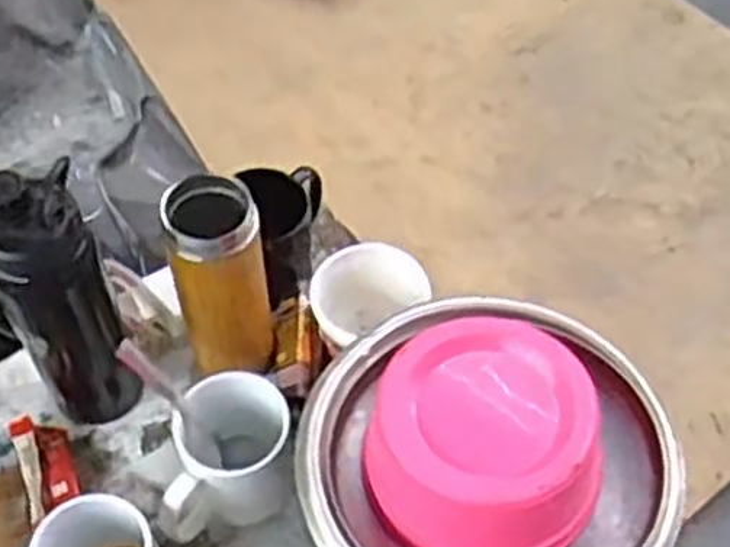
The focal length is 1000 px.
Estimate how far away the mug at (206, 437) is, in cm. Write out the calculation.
Edge pixels: (124, 340), (280, 510)
Real size ≈ 16.8 cm
Apparent size = sqrt((280 - 124)^2 + (510 - 340)^2) = 231 px
Depth = focal length * real size / apparent size = 1000 * 16.8 / 231 = 72.7 cm
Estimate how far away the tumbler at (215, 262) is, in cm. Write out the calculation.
Edge pixels: (204, 173), (238, 370)
Real size ≈ 15.2 cm
Apparent size = sqrt((238 - 204)^2 + (370 - 173)^2) = 200 px
Depth = focal length * real size / apparent size = 1000 * 15.2 / 200 = 76.0 cm
